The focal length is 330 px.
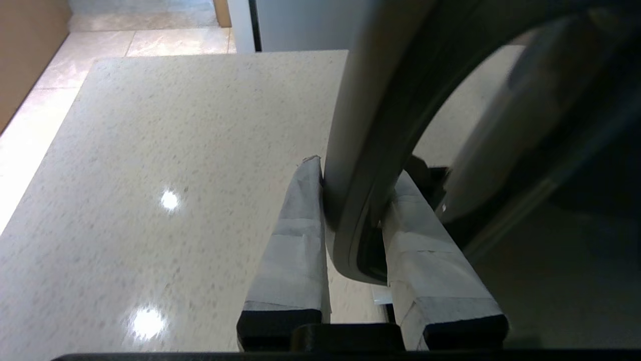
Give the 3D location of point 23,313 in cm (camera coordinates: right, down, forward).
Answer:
(-22.7, 9.8, 25.0)

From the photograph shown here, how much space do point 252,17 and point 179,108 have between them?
133.1 centimetres

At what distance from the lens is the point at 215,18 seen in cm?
225.0

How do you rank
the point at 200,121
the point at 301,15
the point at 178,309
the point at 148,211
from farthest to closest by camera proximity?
the point at 301,15
the point at 200,121
the point at 148,211
the point at 178,309

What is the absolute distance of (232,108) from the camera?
39.2cm

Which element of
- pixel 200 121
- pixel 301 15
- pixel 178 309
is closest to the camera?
pixel 178 309

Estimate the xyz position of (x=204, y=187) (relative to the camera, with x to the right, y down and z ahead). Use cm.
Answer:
(-11.3, 0.2, 32.0)

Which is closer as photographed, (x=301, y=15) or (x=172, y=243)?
(x=172, y=243)

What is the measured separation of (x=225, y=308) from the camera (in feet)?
0.828

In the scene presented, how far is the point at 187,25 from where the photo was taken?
2.178m

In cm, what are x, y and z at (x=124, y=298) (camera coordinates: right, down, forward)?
(-15.4, 8.9, 25.6)

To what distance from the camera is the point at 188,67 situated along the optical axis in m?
0.440

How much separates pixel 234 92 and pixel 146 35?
7.040ft

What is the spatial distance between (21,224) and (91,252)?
80 millimetres

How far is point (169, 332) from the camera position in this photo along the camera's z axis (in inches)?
9.52

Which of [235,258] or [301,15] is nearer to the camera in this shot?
[235,258]

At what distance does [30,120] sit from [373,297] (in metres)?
2.123

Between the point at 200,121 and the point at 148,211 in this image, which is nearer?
the point at 148,211

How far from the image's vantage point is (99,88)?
0.409 meters

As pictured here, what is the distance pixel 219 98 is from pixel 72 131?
16.5 cm

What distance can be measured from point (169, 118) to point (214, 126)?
2.24 inches

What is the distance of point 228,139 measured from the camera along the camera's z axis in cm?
35.9

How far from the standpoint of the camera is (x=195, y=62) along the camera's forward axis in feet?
1.470
